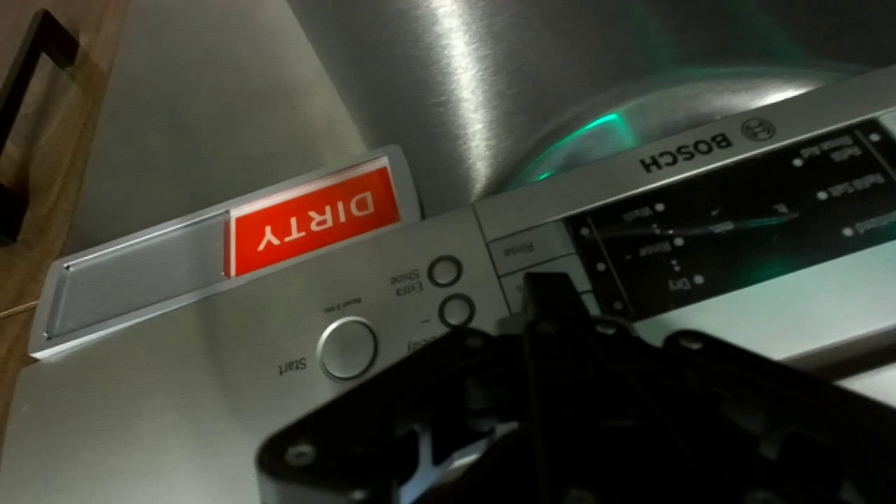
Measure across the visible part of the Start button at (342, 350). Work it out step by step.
Physical size ≈ 2.3 cm
Edges: (317, 356), (377, 342)
Size in pixels = √((377 - 317)² + (356 - 342)²) = 62 px
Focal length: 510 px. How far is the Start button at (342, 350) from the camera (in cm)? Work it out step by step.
Distance = focal length × physical size / size in pixels = 510 × 2.3 / 62 = 18.9 cm
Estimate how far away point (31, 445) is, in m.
0.197
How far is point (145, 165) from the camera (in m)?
0.283
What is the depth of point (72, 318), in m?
0.223
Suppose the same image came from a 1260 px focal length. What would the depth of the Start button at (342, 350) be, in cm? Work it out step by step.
Distance = focal length × physical size / size in pixels = 1260 × 2.3 / 62 = 46.7 cm
